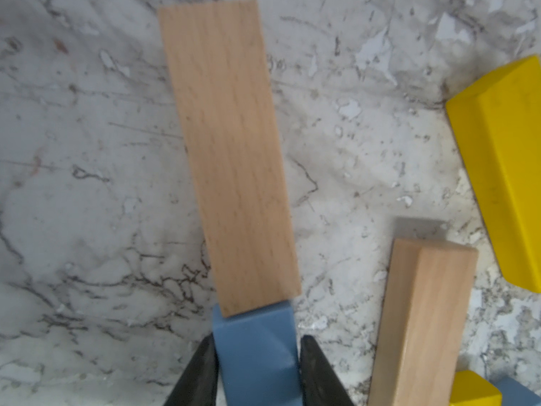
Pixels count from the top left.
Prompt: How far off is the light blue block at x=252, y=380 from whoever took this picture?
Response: ~8.1 cm

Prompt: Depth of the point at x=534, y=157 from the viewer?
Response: ~10.6 cm

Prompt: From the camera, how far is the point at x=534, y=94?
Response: ~10.2 cm

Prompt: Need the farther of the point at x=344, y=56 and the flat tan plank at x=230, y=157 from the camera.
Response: The point at x=344, y=56

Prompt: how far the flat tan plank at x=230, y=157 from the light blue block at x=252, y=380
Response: ~7.1 cm

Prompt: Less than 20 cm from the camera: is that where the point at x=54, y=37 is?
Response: Yes

